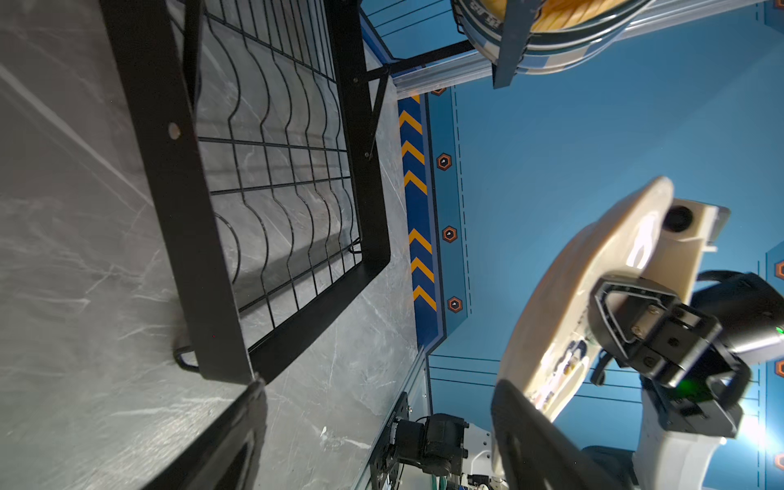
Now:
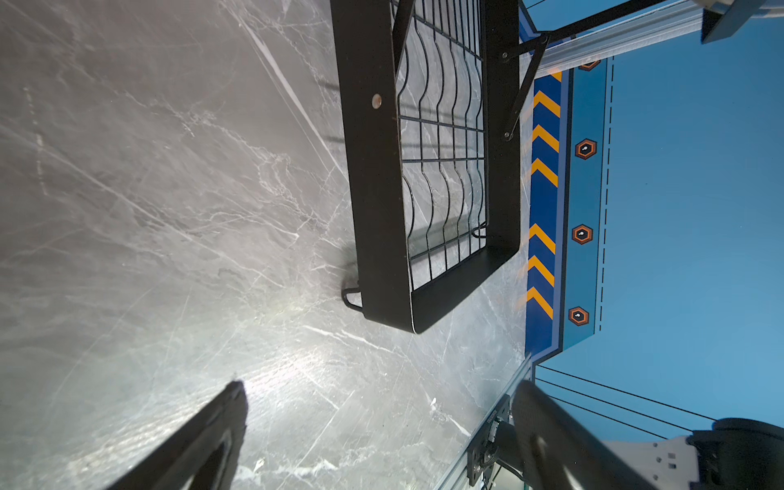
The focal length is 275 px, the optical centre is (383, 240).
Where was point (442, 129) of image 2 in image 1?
[295, 151]
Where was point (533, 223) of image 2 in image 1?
[412, 228]
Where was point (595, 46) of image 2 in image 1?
[442, 75]
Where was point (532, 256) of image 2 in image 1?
[414, 258]
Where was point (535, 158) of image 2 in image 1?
[407, 170]
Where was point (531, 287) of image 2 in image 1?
[416, 286]
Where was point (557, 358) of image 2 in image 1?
[444, 344]
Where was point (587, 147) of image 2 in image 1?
[444, 160]
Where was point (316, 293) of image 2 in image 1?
[131, 366]
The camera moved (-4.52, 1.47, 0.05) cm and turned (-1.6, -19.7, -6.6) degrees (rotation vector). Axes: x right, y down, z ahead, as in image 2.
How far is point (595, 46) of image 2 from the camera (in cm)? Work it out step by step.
In image 1: (442, 75)
Lens distortion: small, but non-square pixels can throw off triangulation
Estimated depth ≈ 63.7 cm
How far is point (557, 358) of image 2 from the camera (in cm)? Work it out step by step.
In image 1: (444, 344)
Lens distortion: small
With the camera's turn undone = (444, 344) rotated by (1.6, 19.7, 6.6) degrees = (540, 362)
Shift in x = 540 - 557 = -17 px
Pixels from centre = 540 - 383 = 157 px
Depth = (focal length * move right - pixels from centre * move ahead) / shift = (275 * (-4.52) - 157 * 0.05) / (-17) = (-1243 - 7.85) / (-17) = -1250.85 / (-17) = 73.6 cm
